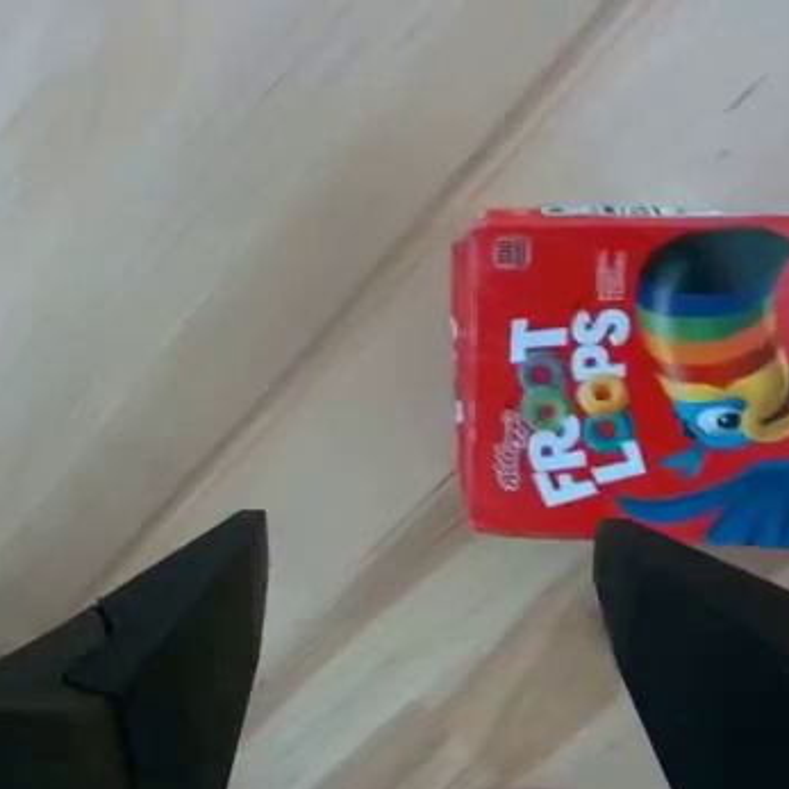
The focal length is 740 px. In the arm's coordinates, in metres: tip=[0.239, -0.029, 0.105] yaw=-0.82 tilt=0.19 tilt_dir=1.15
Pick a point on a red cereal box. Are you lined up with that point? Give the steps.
Red cereal box: at (751, 378)
Spot straight below the gripper: (429, 420)
Error right in the image ≈ 0.069 m
Error up in the image ≈ 0.019 m
Image right, in the arm's axes = (cos(yaw), sin(yaw)) = (cos(-0.82), sin(-0.82)) = (0.682, -0.731)
Image up, in the arm's axes = (-sin(yaw), cos(yaw)) = (0.731, 0.682)
Move = error right × image right + error up × image up = 0.069 × (0.682, -0.731) + 0.019 × (0.731, 0.682) = (0.061, -0.037) m
Target = tip + move = (0.239, -0.029) + (0.061, -0.037) = (0.300, -0.066) m
Distance to move = √(0.061² + (-0.037)²) = 0.071 m
Lined up (within 0.02 m)? 0.071 ≥ 0.02, so no
